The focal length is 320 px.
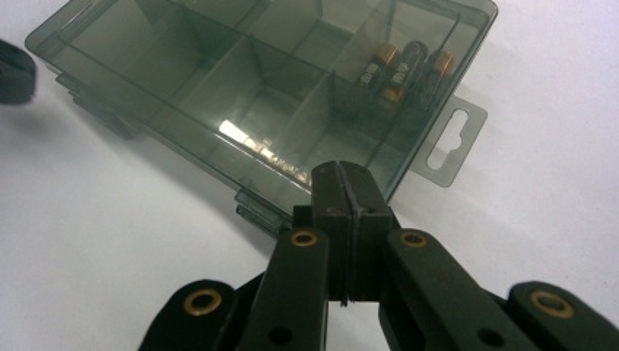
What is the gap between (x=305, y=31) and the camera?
194mm

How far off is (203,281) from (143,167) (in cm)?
14.4

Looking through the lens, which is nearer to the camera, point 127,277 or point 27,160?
point 127,277

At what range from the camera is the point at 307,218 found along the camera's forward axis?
8.7 centimetres

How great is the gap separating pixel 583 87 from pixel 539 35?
1.62 inches

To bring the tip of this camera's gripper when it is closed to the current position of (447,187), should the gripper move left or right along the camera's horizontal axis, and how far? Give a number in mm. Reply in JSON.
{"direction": "right", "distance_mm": 62}

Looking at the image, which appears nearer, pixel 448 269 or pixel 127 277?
pixel 448 269

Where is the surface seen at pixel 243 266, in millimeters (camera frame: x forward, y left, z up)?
(155, 32, -45)

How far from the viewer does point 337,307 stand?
14.4 centimetres

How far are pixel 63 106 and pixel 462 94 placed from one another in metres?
0.25

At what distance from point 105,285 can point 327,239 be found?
0.14 metres

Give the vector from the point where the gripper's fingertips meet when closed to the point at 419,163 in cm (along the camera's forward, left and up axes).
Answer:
(5.5, -5.0, 1.3)

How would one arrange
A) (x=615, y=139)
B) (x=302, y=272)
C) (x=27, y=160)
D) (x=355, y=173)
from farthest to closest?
(x=27, y=160) > (x=615, y=139) > (x=355, y=173) > (x=302, y=272)

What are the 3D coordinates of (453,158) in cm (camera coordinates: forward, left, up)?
(16.7, -7.6, 0.9)

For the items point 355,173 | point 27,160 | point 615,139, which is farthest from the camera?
point 27,160

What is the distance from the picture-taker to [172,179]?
0.583ft

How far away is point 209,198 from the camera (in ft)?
0.56

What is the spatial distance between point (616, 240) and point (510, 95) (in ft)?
0.28

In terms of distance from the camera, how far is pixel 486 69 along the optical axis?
0.612 feet

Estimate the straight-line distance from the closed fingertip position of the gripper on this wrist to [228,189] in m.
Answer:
0.08

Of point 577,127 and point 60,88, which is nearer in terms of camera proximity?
point 577,127

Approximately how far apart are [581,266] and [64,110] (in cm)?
29.9

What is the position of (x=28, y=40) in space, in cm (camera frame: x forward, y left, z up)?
(17.4, 15.5, 7.4)

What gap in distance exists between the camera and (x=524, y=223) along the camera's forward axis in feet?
0.50

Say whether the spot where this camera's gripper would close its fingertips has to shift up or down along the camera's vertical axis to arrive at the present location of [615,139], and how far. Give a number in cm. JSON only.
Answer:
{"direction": "up", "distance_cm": 2.5}

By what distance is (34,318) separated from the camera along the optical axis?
15.5 centimetres

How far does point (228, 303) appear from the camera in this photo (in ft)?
0.19
